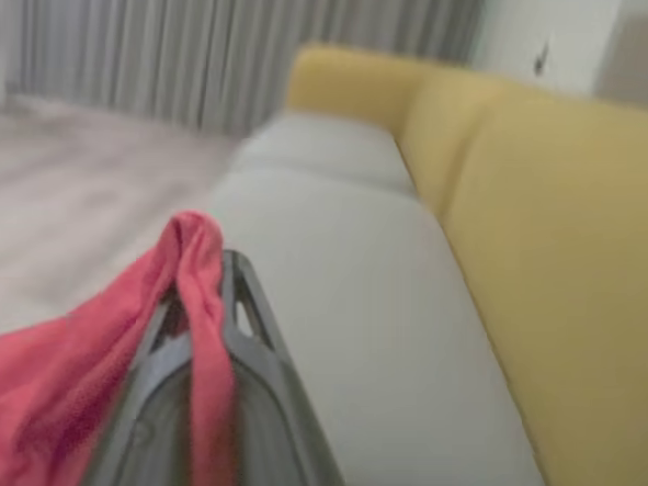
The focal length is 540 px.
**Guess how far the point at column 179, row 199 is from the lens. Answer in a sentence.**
The z-distance from the camera to the point at column 179, row 199 is 208.8 cm.

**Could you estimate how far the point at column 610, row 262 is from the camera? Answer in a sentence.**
From where the picture was taken, the point at column 610, row 262 is about 67.3 cm away.

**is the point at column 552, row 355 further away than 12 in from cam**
yes

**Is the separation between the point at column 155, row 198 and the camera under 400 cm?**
yes

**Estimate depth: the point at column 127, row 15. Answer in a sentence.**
The range from the camera to the point at column 127, row 15 is 332.4 cm.

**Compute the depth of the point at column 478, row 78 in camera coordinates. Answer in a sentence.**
Relative to the camera, the point at column 478, row 78 sits at a depth of 181.3 cm.

